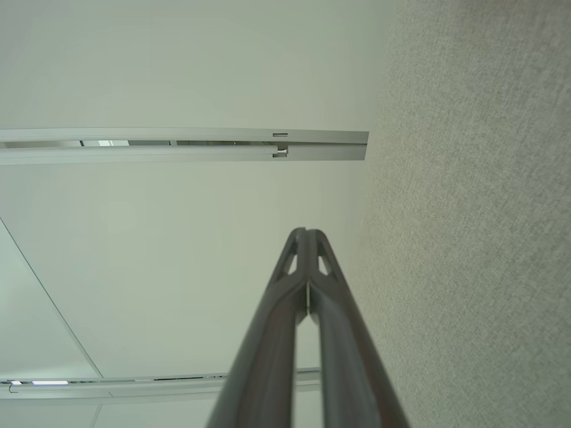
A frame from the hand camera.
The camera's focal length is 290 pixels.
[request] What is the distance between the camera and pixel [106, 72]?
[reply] Pixel [106, 72] is at a depth of 0.503 m.
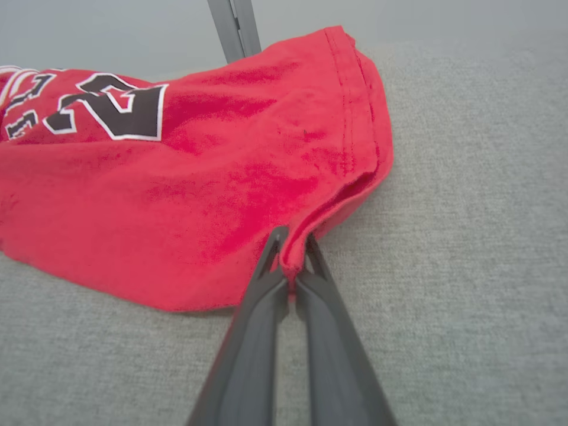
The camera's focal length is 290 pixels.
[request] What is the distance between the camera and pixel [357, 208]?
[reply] Pixel [357, 208] is at a depth of 0.147 m.
